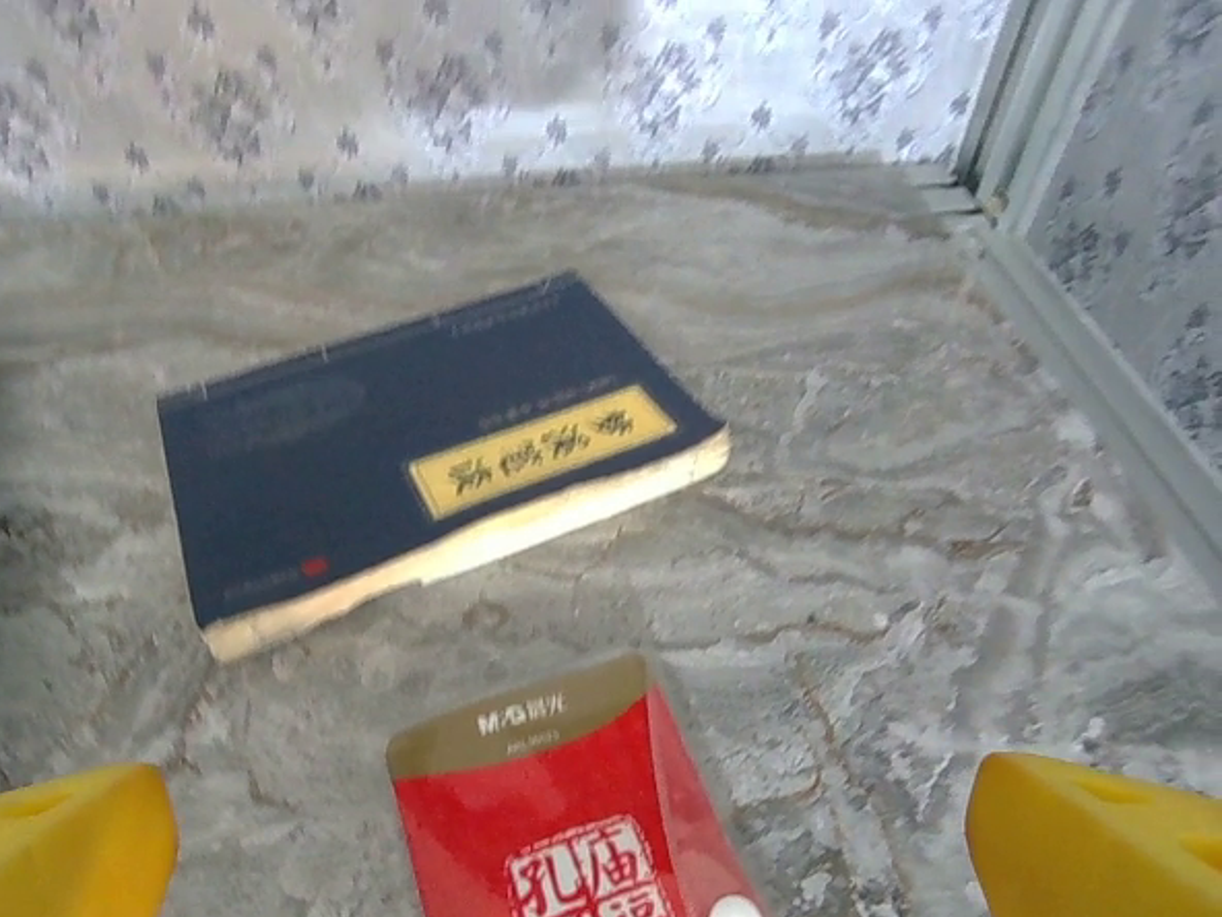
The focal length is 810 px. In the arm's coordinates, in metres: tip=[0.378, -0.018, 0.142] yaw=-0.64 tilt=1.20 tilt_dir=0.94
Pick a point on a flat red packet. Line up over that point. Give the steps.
Flat red packet: pixel (572, 866)
Where the gripper would land: below the image
Error right in the image ≈ -0.004 m
Error up in the image ≈ 0.032 m
Image right, in the arm's axes = (cos(yaw), sin(yaw)) = (cos(-0.64), sin(-0.64)) = (0.802, -0.597)
Image up, in the arm's axes = (-sin(yaw), cos(yaw)) = (0.597, 0.802)
Move = error right × image right + error up × image up = -0.004 × (0.802, -0.597) + 0.032 × (0.597, 0.802) = (0.016, 0.028) m
Target = tip + move = (0.378, -0.018) + (0.016, 0.028) = (0.394, 0.010) m
Distance to move = √(0.016² + 0.028²) = 0.032 m
Lined up before the move (within 0.02 m)? 0.032 ≥ 0.02, so no
